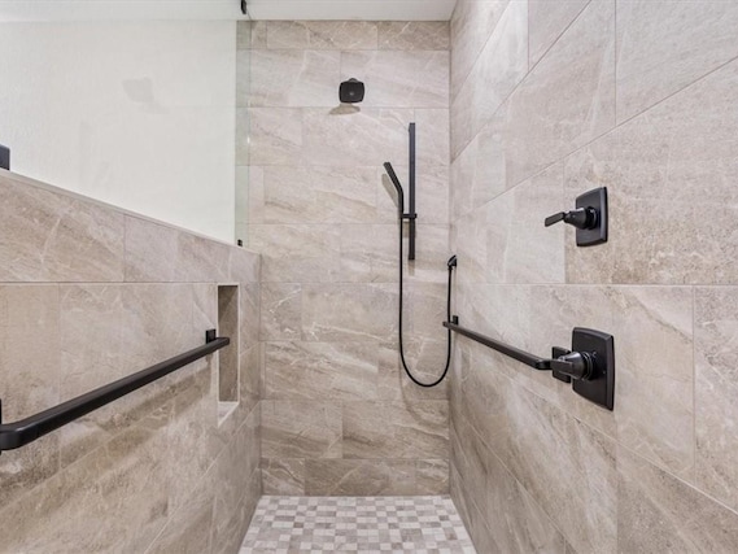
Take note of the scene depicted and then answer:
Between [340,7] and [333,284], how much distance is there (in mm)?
1292

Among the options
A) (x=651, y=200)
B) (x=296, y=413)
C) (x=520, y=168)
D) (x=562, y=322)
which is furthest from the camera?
(x=296, y=413)

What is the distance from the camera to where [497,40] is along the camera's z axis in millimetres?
1405

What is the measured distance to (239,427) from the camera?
5.39ft

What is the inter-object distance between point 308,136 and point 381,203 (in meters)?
0.48

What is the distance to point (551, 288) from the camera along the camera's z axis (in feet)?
3.40

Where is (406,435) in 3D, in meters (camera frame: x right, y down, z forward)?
(0.18, 0.77, 2.09)

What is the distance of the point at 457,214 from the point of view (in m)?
1.95

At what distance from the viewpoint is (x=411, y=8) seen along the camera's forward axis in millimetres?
2006

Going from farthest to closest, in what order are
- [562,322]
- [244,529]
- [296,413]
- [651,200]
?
[296,413]
[244,529]
[562,322]
[651,200]

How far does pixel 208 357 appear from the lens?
1.26m

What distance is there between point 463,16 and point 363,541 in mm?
2205

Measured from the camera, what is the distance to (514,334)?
4.19ft

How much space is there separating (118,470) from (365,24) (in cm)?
211

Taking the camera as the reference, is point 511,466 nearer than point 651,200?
No

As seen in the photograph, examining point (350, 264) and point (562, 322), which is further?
point (350, 264)

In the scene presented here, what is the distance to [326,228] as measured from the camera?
207 centimetres

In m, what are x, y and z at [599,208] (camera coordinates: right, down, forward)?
(0.44, -0.13, 0.84)

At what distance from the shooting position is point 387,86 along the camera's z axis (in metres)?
2.10

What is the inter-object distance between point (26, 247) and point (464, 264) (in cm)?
153

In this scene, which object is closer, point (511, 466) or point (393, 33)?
point (511, 466)

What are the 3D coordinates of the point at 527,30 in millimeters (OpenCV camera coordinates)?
(422, -660, 1167)

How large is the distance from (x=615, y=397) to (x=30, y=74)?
122 centimetres
